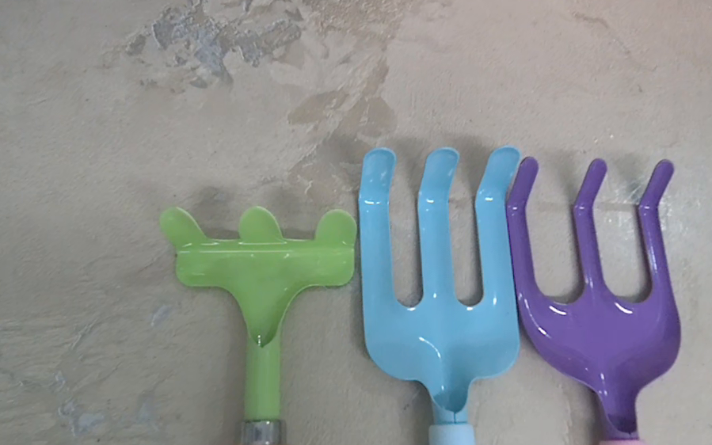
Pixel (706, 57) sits 27 cm from the camera.
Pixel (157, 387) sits 21 cm from the camera.
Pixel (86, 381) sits 21 cm from the camera.
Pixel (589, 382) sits 21 cm from the camera.
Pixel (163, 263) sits 22 cm from the camera.
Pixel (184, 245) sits 21 cm from the camera.
